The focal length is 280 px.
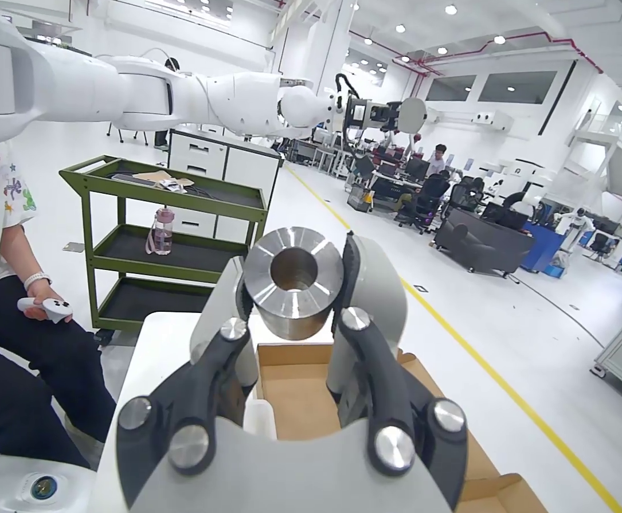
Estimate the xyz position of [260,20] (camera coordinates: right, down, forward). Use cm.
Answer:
(-114.8, -531.9, 590.7)

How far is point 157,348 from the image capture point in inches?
23.69

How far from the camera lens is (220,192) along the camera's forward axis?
4.160 feet

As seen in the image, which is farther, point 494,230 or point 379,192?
point 379,192

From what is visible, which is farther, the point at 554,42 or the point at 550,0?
the point at 554,42

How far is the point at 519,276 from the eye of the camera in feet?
11.857

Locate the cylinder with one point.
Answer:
(294,287)

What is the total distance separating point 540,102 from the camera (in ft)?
16.128

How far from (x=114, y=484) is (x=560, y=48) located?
23.350 feet

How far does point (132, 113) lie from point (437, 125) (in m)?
7.309

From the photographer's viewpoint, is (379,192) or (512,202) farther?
(379,192)

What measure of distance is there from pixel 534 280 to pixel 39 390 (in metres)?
4.745

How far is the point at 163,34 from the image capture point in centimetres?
560.1

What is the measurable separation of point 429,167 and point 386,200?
912mm

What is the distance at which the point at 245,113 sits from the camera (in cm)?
51.4

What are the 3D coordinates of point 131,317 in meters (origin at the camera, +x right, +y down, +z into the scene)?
(-0.821, 0.275, 1.208)

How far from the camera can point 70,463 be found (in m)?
0.607

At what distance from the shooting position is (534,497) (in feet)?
1.470
